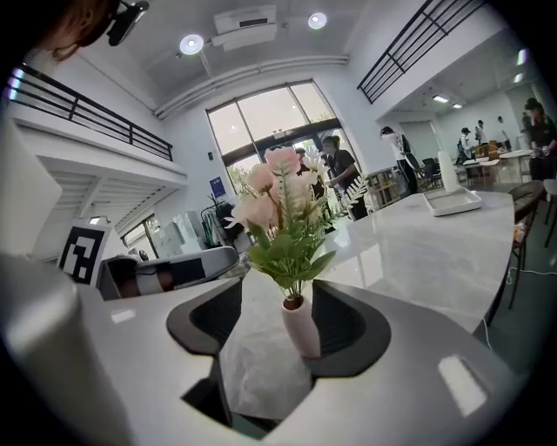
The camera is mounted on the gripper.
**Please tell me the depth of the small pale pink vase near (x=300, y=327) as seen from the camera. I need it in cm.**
14.1 cm

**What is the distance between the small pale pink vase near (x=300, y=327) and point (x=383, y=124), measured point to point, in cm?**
493.9 cm

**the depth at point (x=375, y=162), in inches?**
111.7 in

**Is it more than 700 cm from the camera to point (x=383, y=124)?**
no

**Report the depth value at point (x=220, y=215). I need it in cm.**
259.1 cm

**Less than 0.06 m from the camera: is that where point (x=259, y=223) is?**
no

